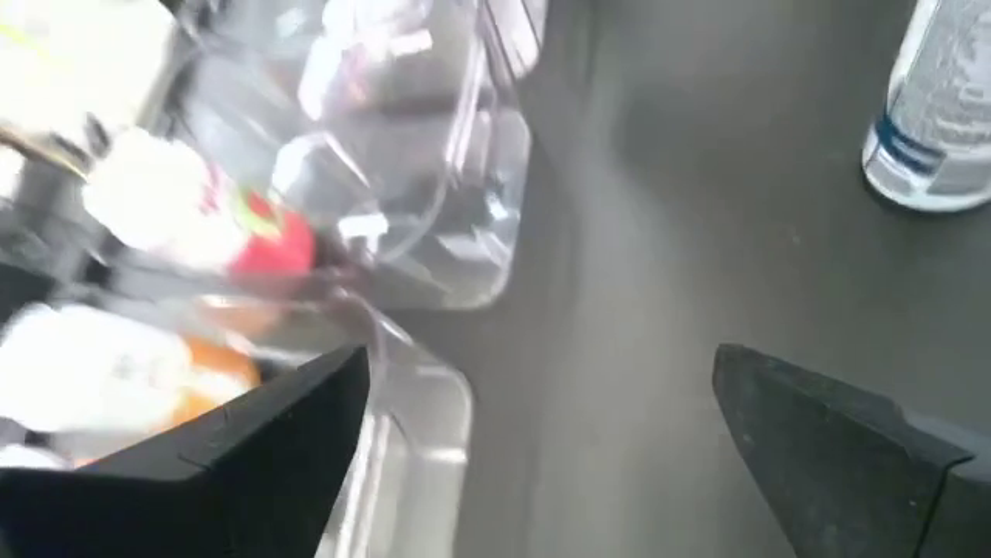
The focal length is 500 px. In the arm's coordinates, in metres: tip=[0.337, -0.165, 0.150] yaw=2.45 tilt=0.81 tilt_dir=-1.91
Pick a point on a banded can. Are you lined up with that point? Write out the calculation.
Banded can: at (929, 109)
Going straight down, the gripper lands at: (632, 440)
Offset right in the image ≈ 0.125 m
Offset up in the image ≈ 0.103 m
Image right, in the arm's axes = (cos(yaw), sin(yaw)) = (cos(2.45), sin(2.45)) = (-0.770, 0.638)
Image up, in the arm's axes = (-sin(yaw), cos(yaw)) = (-0.638, -0.770)
Move = offset right × image right + offset up × image up = 0.125 × (-0.770, 0.638) + 0.103 × (-0.638, -0.770) = (-0.162, 0.000) m
New position = tip + move = (0.337, -0.165) + (-0.162, 0.000) = (0.175, -0.165) m
Length of the move = √((-0.162)² + 0.000²) = 0.162 m
Lined up (within 0.02 m)? 0.162 ≥ 0.02, so no
